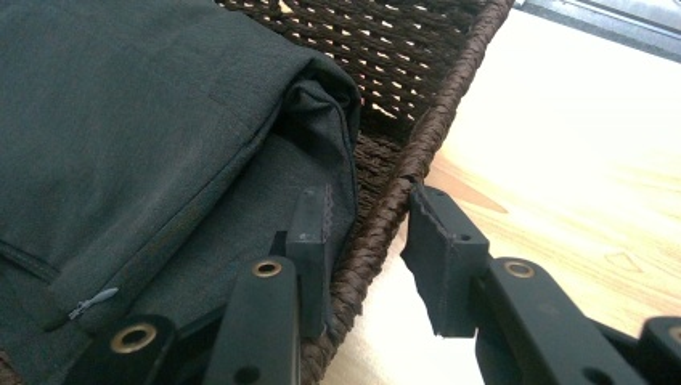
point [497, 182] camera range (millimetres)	244
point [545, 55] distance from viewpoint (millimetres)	306
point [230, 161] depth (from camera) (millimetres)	158
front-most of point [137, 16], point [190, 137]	point [190, 137]
